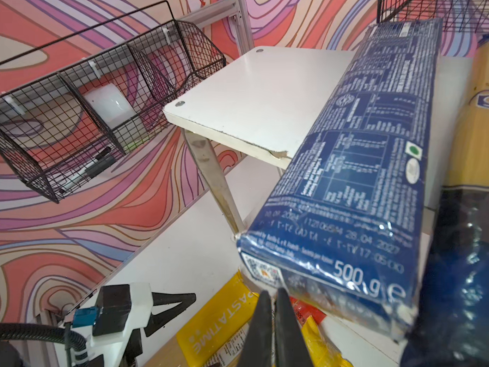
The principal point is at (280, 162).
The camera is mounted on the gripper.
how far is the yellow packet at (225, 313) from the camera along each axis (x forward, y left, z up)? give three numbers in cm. (42.1, 7.9, -24.5)
